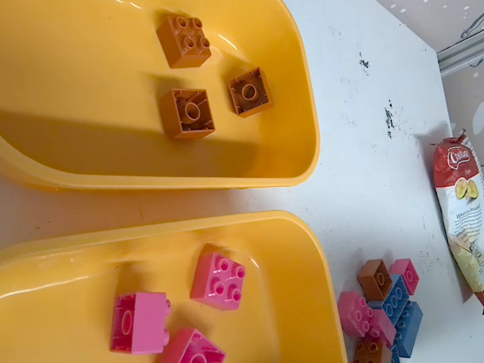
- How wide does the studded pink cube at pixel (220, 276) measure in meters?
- Approximately 0.037 metres.
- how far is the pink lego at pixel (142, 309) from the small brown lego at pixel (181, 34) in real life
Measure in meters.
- Approximately 0.196 metres.
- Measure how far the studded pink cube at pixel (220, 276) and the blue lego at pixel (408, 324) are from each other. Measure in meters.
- Approximately 0.267 metres.
